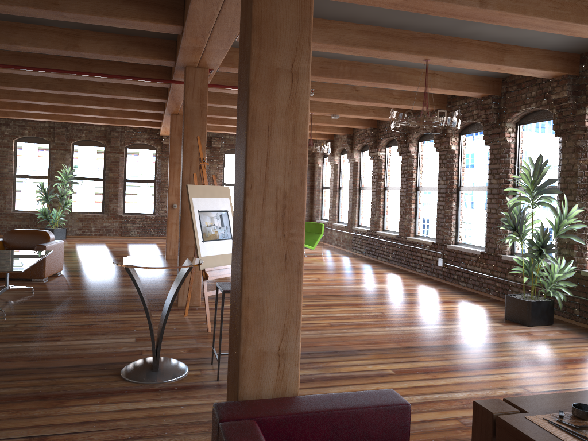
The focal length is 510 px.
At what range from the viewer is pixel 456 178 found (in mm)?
9154

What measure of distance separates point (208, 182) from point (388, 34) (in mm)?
10868

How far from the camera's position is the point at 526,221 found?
6.56 meters

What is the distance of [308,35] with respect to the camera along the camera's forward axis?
92.1 inches

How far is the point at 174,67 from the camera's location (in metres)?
6.74

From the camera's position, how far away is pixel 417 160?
10.6m

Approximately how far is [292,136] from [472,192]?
712 cm

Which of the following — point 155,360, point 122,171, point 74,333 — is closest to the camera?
point 155,360

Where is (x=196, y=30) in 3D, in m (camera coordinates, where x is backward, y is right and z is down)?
(-5.03, -0.96, -1.64)

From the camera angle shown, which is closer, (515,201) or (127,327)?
(127,327)

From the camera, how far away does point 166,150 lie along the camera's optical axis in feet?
50.2

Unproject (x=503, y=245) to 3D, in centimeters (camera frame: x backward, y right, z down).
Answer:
(-778, 320, 74)

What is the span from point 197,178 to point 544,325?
4.68 metres

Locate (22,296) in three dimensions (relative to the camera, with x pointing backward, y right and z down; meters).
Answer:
(-6.79, -3.63, 1.33)

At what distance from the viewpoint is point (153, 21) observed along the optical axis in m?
4.96

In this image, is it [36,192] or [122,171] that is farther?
[122,171]

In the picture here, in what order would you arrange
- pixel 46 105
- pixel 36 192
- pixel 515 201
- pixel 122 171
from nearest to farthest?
pixel 515 201
pixel 46 105
pixel 36 192
pixel 122 171

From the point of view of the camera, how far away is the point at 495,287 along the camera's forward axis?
7838 millimetres

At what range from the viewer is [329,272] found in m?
9.86

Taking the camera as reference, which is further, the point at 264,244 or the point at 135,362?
the point at 135,362

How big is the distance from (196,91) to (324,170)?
9.93 meters

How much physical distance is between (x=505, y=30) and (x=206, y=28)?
128 inches

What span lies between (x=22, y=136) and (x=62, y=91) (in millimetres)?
6591
